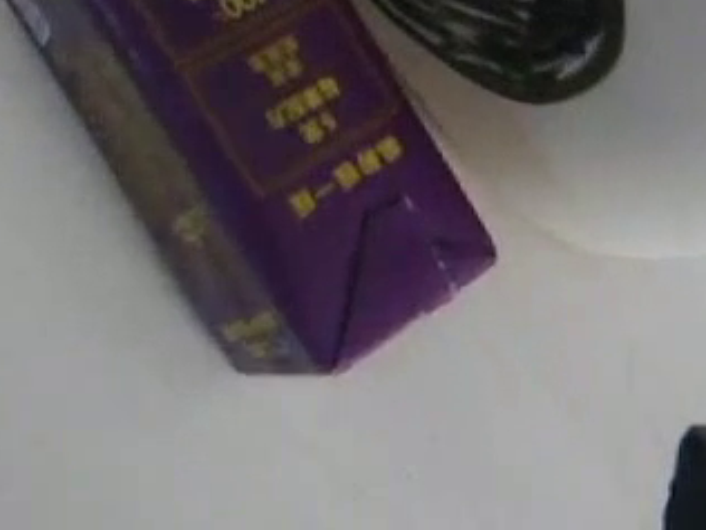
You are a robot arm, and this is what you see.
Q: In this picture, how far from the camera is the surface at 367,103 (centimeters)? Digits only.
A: 15.3
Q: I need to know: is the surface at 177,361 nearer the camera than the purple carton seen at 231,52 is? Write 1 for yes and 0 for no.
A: 0
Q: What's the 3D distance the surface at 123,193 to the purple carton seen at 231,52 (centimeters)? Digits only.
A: 4.6
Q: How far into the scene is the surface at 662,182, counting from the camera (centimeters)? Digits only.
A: 16.9
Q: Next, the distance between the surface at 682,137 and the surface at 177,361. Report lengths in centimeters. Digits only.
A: 9.0
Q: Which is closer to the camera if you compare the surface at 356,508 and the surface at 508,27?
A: surface at 508,27
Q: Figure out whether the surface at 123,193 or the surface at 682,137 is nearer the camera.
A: surface at 682,137
